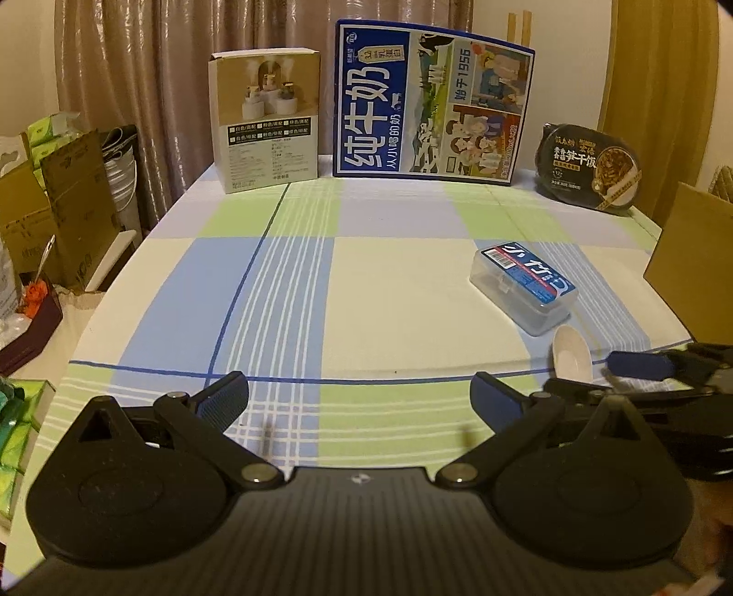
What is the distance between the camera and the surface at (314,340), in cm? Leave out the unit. 22.6
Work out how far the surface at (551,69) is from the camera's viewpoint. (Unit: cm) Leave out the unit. 62.7
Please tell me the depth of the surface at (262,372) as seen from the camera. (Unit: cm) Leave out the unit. 20.2
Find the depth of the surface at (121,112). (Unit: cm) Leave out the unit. 105.5
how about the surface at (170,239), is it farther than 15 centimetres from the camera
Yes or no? yes
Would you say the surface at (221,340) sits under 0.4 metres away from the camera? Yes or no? yes
